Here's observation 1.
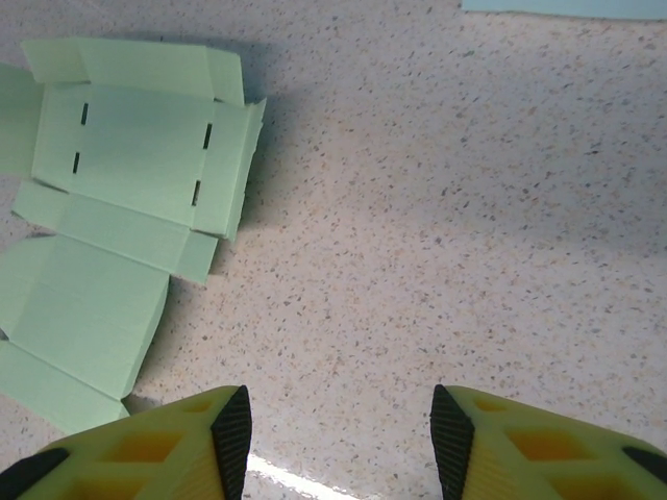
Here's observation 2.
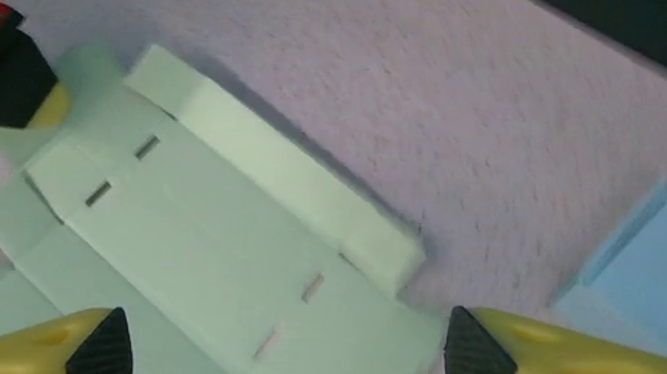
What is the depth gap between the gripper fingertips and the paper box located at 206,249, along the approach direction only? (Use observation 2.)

The paper box located at 206,249 is 23.0 cm ahead.

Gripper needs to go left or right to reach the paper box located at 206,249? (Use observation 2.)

Pretty sure it's left.

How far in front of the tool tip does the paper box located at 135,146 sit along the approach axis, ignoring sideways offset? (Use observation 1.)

Approx. 29.4 cm.

